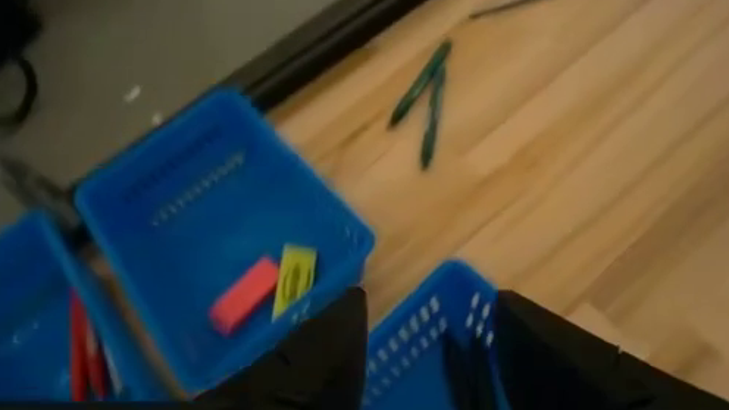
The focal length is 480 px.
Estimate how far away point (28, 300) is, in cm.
29.6
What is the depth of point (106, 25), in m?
1.81
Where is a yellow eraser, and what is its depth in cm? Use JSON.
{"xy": [299, 257], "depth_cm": 28.6}
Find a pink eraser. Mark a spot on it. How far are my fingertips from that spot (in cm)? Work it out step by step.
Where the fingertips would meet: at (439, 318), depth ≈ 11.0 cm
Pink eraser: at (256, 282), depth ≈ 28.4 cm
Ahead = object depth − fingertip depth = 28.4 − 11.0 = 17.4 cm
Right of the fingertips ≈ -9.3 cm
Down from the fingertips ≈ 1.0 cm
Total distance = √(ahead² + right² + down²) = √(17.4² + (-9.3)² + 1.0²) = 19.8 cm
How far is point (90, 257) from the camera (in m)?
0.32
